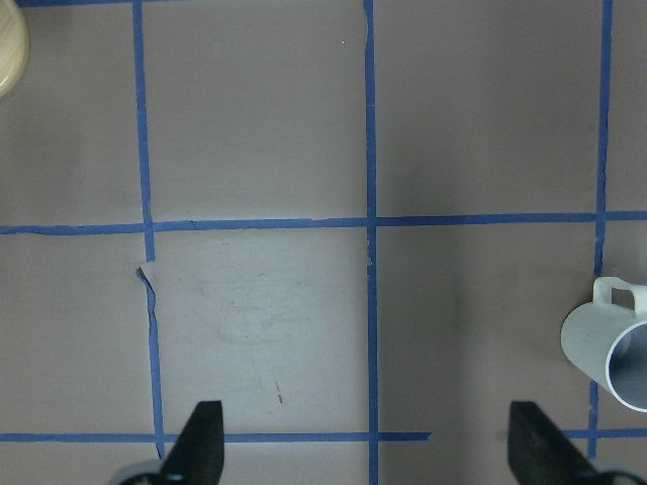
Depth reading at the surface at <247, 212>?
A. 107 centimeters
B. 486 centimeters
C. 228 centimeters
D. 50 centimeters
D. 50 centimeters
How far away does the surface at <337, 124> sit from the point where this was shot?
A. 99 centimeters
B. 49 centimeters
B. 49 centimeters
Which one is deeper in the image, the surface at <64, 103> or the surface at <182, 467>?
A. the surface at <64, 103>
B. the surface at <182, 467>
A. the surface at <64, 103>
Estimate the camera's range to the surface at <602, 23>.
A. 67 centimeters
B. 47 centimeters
B. 47 centimeters
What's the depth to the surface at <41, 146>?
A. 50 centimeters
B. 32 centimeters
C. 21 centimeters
A. 50 centimeters
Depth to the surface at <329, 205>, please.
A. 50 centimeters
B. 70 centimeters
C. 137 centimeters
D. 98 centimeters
A. 50 centimeters
